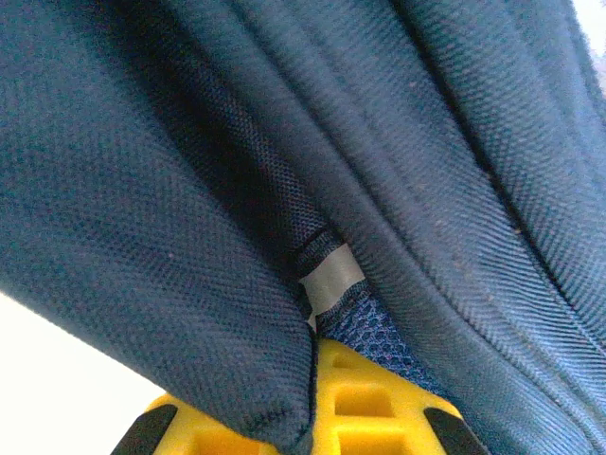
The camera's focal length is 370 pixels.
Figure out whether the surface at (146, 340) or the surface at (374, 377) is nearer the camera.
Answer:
surface at (146, 340)
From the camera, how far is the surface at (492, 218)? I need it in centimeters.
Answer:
6.5
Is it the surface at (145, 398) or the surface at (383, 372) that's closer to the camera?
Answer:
surface at (383, 372)
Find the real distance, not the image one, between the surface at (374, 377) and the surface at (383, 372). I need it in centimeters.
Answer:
0.4
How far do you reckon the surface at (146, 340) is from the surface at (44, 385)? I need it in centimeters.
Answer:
8.1
